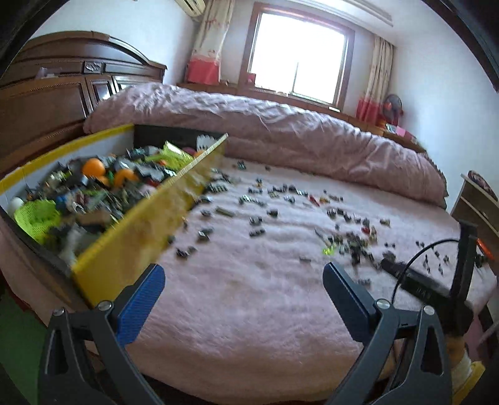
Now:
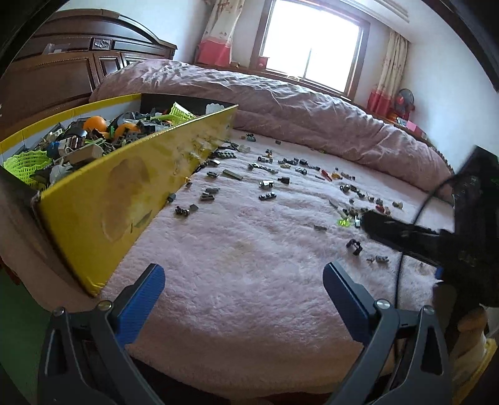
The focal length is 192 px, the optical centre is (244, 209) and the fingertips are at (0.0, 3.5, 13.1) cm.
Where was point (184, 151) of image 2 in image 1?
[180, 191]
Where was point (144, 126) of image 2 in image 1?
[141, 174]
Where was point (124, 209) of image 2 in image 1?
[134, 260]
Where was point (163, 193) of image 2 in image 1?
[164, 235]
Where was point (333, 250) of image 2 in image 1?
[317, 279]
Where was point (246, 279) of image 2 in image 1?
[240, 311]
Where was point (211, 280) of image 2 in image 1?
[211, 314]
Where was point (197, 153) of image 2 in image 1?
[191, 190]
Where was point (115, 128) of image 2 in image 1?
[114, 174]
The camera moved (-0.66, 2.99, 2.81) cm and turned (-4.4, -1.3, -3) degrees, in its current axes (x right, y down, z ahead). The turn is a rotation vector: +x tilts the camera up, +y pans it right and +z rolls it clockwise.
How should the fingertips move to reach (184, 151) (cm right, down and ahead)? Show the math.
In image 1: (180, 191)
Lens distortion: too large to triangulate
Estimated depth ≈ 20.7 cm
Right of the camera ≈ -7.0 cm
Down from the camera ≈ -6.6 cm
From the fingertips = (right, down, depth) − fingertips = (-7.0, -6.6, 20.7) − (0.0, 3.5, 13.1) = (-7.0, -10.1, 7.6) cm
Is that point where the fingertips would close? no
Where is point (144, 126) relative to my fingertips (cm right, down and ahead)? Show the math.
In image 1: (141, 174)
Lens distortion: too large to triangulate
Estimated depth ≈ 19.8 cm
Right of the camera ≈ -12.4 cm
Down from the camera ≈ -10.2 cm
From the fingertips = (right, down, depth) − fingertips = (-12.4, -10.2, 19.8) − (0.0, 3.5, 13.1) = (-12.4, -13.7, 6.7) cm
Is that point where the fingertips would close? no
